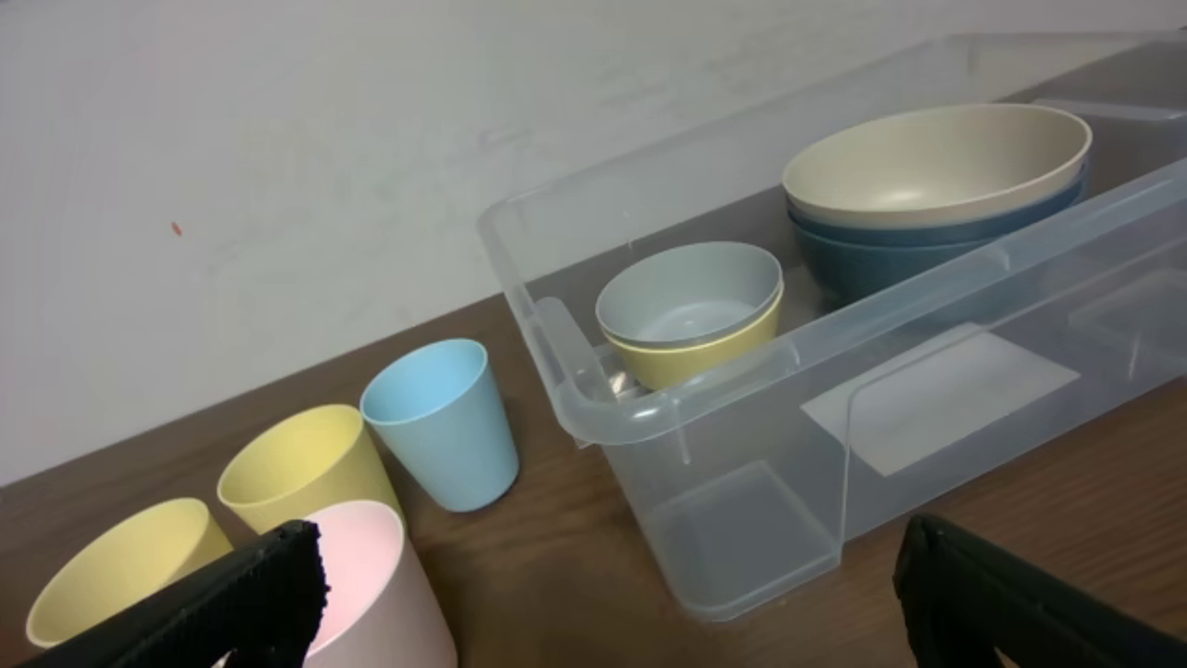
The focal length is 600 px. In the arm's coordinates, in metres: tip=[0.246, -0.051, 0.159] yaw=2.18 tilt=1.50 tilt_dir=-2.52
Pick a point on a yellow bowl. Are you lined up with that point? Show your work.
Yellow bowl: pixel (661, 368)
Going straight down, the gripper lands: below the picture
Error right in the picture ≈ 0.006 m
Error up in the picture ≈ 0.235 m
Picture right, in the arm's axes = (cos(yaw), sin(yaw)) = (cos(2.18), sin(2.18)) = (-0.572, 0.820)
Picture up, in the arm's axes = (-sin(yaw), cos(yaw)) = (-0.820, -0.572)
Move = error right × picture right + error up × picture up = 0.006 × (-0.572, 0.820) + 0.235 × (-0.820, -0.572) = (-0.196, -0.129) m
Target = tip + move = (0.246, -0.051) + (-0.196, -0.129) = (0.050, -0.180) m
Distance to move = √((-0.196)² + (-0.129)²) = 0.235 m
Lined up (within 0.02 m)? 0.235 ≥ 0.02, so no
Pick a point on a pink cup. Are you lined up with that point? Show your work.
Pink cup: pixel (384, 629)
Going straight down, the gripper lands: below the picture
Error right in the picture ≈ -0.107 m
Error up in the picture ≈ 0.070 m
Picture right, in the arm's axes = (cos(yaw), sin(yaw)) = (cos(2.18), sin(2.18)) = (-0.572, 0.820)
Picture up, in the arm's axes = (-sin(yaw), cos(yaw)) = (-0.820, -0.572)
Move = error right × picture right + error up × picture up = -0.107 × (-0.572, 0.820) + 0.070 × (-0.820, -0.572) = (0.004, -0.128) m
Target = tip + move = (0.246, -0.051) + (0.004, -0.128) = (0.250, -0.179) m
Distance to move = √(0.004² + (-0.128)²) = 0.128 m
Lined up (within 0.02 m)? 0.128 ≥ 0.02, so no
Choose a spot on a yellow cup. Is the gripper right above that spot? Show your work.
Yellow cup: pixel (167, 540)
Going straight down, the gripper lands: below the picture
Error right in the picture ≈ -0.256 m
Error up in the picture ≈ 0.147 m
Picture right, in the arm's axes = (cos(yaw), sin(yaw)) = (cos(2.18), sin(2.18)) = (-0.572, 0.820)
Picture up, in the arm's axes = (-sin(yaw), cos(yaw)) = (-0.820, -0.572)
Move = error right × picture right + error up × picture up = -0.256 × (-0.572, 0.820) + 0.147 × (-0.820, -0.572) = (0.026, -0.294) m
Target = tip + move = (0.246, -0.051) + (0.026, -0.294) = (0.272, -0.345) m
Distance to move = √(0.026² + (-0.294)²) = 0.295 m
Lined up (within 0.02 m)? 0.295 ≥ 0.02, so no
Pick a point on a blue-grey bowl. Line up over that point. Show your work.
Blue-grey bowl: pixel (855, 234)
Going straight down, the gripper lands: below the picture
Error right in the picture ≈ 0.131 m
Error up in the picture ≈ 0.257 m
Picture right, in the arm's axes = (cos(yaw), sin(yaw)) = (cos(2.18), sin(2.18)) = (-0.572, 0.820)
Picture up, in the arm's axes = (-sin(yaw), cos(yaw)) = (-0.820, -0.572)
Move = error right × picture right + error up × picture up = 0.131 × (-0.572, 0.820) + 0.257 × (-0.820, -0.572) = (-0.286, -0.040) m
Target = tip + move = (0.246, -0.051) + (-0.286, -0.040) = (-0.040, -0.091) m
Distance to move = √((-0.286)² + (-0.040)²) = 0.289 m
Already lined up (within 0.02 m)? 0.289 ≥ 0.02, so no
